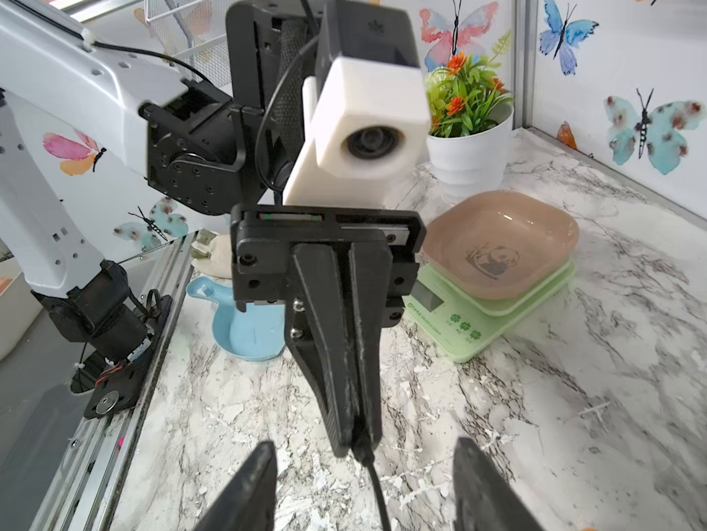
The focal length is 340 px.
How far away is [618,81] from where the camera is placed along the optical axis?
0.480 m

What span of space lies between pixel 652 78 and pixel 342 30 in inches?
21.20

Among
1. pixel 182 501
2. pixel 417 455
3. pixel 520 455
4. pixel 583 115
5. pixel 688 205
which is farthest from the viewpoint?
pixel 583 115

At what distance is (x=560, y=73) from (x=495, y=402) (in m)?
0.554

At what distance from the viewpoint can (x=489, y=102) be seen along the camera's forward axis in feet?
1.416

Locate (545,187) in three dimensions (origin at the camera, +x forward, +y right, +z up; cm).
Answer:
(51.6, 29.4, 11.1)

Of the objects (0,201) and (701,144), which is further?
(701,144)

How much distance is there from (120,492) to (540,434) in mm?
424

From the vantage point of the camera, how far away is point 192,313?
21.53 inches

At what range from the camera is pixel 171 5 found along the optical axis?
495 mm

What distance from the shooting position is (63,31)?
0.669ft

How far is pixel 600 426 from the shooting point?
0.898 feet

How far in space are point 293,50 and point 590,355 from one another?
13.57 inches

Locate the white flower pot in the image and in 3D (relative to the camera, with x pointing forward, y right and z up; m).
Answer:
(469, 163), at (0.478, 0.165, 0.134)

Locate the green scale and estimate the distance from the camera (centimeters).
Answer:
(465, 314), 36.5 centimeters

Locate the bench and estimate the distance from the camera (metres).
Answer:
(652, 387), 0.284 metres

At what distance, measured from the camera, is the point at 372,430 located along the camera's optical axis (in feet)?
0.385

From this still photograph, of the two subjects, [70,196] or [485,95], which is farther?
[70,196]

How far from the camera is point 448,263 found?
401 millimetres

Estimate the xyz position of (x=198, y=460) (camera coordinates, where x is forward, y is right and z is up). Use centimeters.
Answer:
(35.7, -16.6, -19.3)
